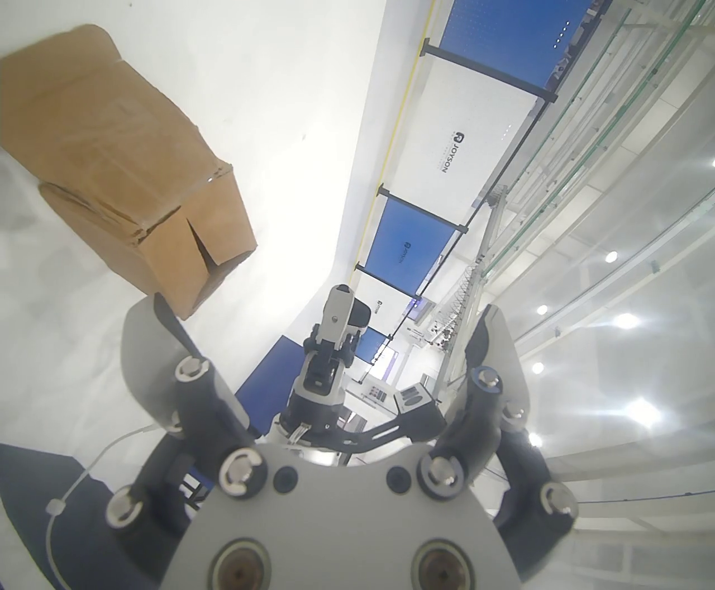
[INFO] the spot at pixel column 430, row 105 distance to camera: 2.57 metres
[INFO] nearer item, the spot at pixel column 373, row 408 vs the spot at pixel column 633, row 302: The spot at pixel column 633, row 302
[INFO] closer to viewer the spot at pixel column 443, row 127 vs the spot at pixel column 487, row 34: The spot at pixel column 487, row 34
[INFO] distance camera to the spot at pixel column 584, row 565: 3.75 metres
